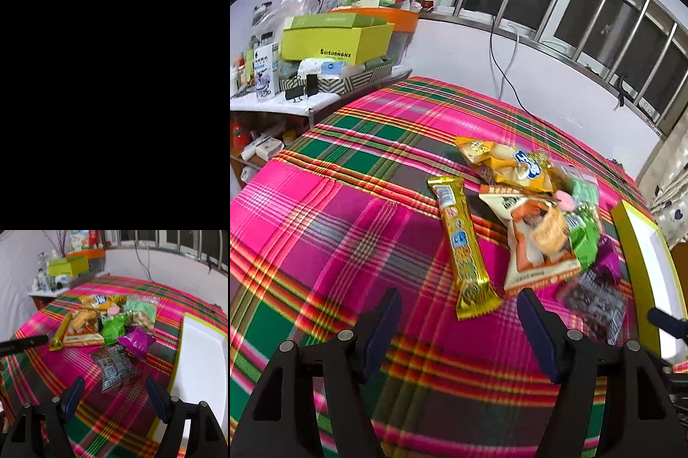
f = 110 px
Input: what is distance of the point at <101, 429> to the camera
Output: 11.5 centimeters, roughly.
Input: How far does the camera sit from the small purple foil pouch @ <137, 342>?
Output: 17.5 centimeters.
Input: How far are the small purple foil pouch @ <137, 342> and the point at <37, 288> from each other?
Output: ~107.9 centimeters
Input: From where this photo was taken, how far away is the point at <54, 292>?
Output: The point at <54, 292> sits about 52.4 centimeters away.
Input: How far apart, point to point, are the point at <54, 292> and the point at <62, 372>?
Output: approx 57.0 centimeters
